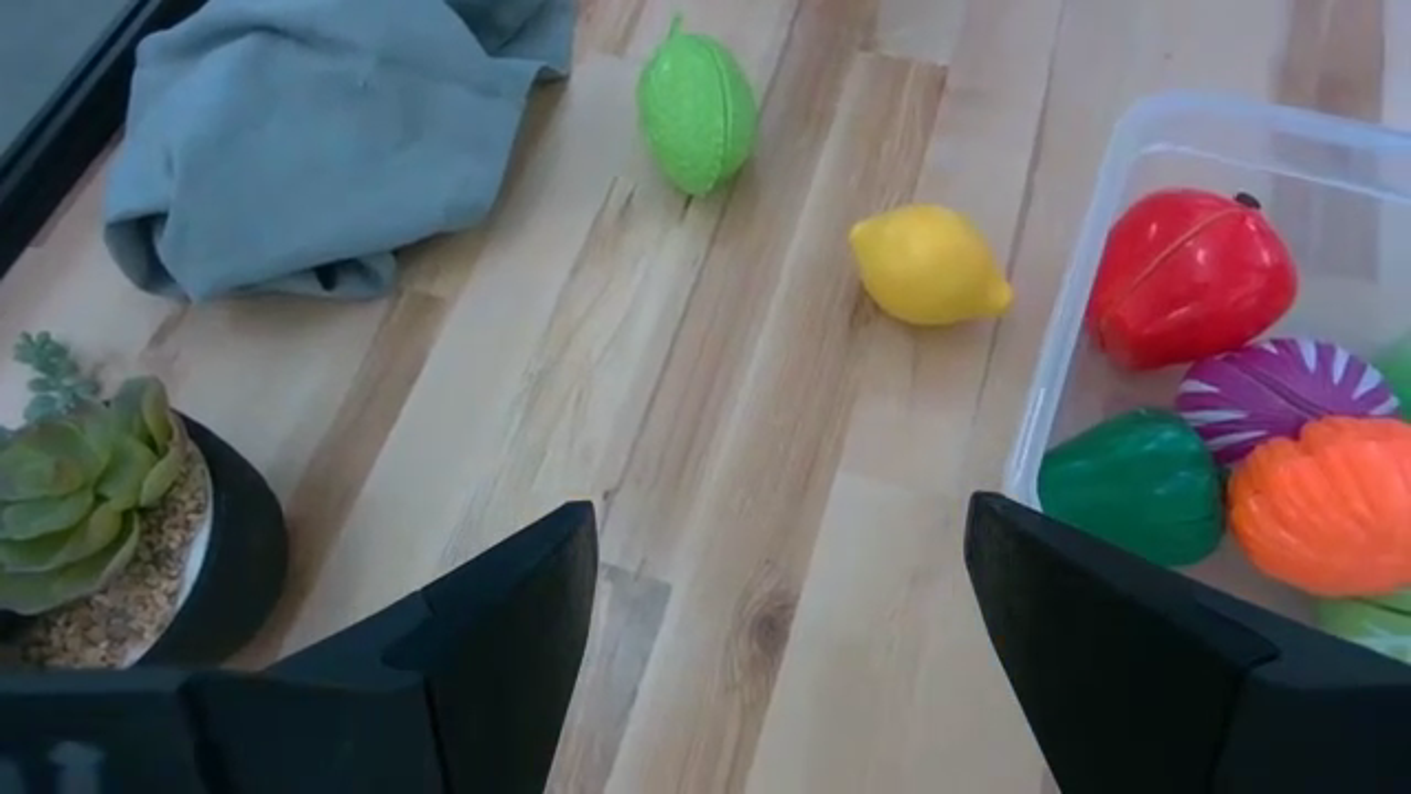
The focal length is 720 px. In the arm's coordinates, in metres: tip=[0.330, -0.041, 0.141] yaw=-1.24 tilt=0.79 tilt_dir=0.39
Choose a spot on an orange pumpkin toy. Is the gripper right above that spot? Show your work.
Orange pumpkin toy: at (1319, 486)
Where the gripper would land: (769, 643)
Offset right in the picture ≈ 0.144 m
Offset up in the picture ≈ 0.030 m
Picture right, in the arm's axes = (cos(yaw), sin(yaw)) = (cos(-1.24), sin(-1.24)) = (0.325, -0.946)
Picture up, in the arm's axes = (-sin(yaw), cos(yaw)) = (0.946, 0.325)
Move = offset right × picture right + offset up × picture up = 0.144 × (0.325, -0.946) + 0.030 × (0.946, 0.325) = (0.075, -0.126) m
New position = tip + move = (0.330, -0.041) + (0.075, -0.126) = (0.405, -0.167) m
Distance to move = √(0.075² + (-0.126)²) = 0.147 m
Lined up (within 0.02 m)? 0.147 ≥ 0.02, so no
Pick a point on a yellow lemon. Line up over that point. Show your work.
Yellow lemon: at (933, 276)
Where the gripper would land: (769, 643)
Offset right in the picture ≈ 0.060 m
Offset up in the picture ≈ 0.117 m
Picture right, in the arm's axes = (cos(yaw), sin(yaw)) = (cos(-1.24), sin(-1.24)) = (0.325, -0.946)
Picture up, in the arm's axes = (-sin(yaw), cos(yaw)) = (0.946, 0.325)
Move = offset right × picture right + offset up × picture up = 0.060 × (0.325, -0.946) + 0.117 × (0.946, 0.325) = (0.130, -0.019) m
New position = tip + move = (0.330, -0.041) + (0.130, -0.019) = (0.460, -0.060) m
Distance to move = √(0.130² + (-0.019)²) = 0.131 m
Lined up before moving (within 0.02 m)? 0.131 ≥ 0.02, so no
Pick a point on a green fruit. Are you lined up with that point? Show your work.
Green fruit: at (697, 111)
Where the gripper would land: (769, 643)
Offset right in the picture ≈ -0.023 m
Offset up in the picture ≈ 0.194 m
Picture right, in the arm's axes = (cos(yaw), sin(yaw)) = (cos(-1.24), sin(-1.24)) = (0.325, -0.946)
Picture up, in the arm's axes = (-sin(yaw), cos(yaw)) = (0.946, 0.325)
Move = offset right × picture right + offset up × picture up = -0.023 × (0.325, -0.946) + 0.194 × (0.946, 0.325) = (0.176, 0.085) m
New position = tip + move = (0.330, -0.041) + (0.176, 0.085) = (0.506, 0.044) m
Distance to move = √(0.176² + 0.085²) = 0.195 m
Lined up (within 0.02 m)? 0.195 ≥ 0.02, so no
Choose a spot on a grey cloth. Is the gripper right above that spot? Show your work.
Grey cloth: at (325, 111)
Where the gripper would land: (769, 643)
Offset right in the picture ≈ -0.175 m
Offset up in the picture ≈ 0.201 m
Picture right, in the arm's axes = (cos(yaw), sin(yaw)) = (cos(-1.24), sin(-1.24)) = (0.325, -0.946)
Picture up, in the arm's axes = (-sin(yaw), cos(yaw)) = (0.946, 0.325)
Move = offset right × picture right + offset up × picture up = -0.175 × (0.325, -0.946) + 0.201 × (0.946, 0.325) = (0.133, 0.231) m
New position = tip + move = (0.330, -0.041) + (0.133, 0.231) = (0.463, 0.190) m
Distance to move = √(0.133² + 0.231²) = 0.267 m
Lined up (within 0.02 m)? 0.267 ≥ 0.02, so no
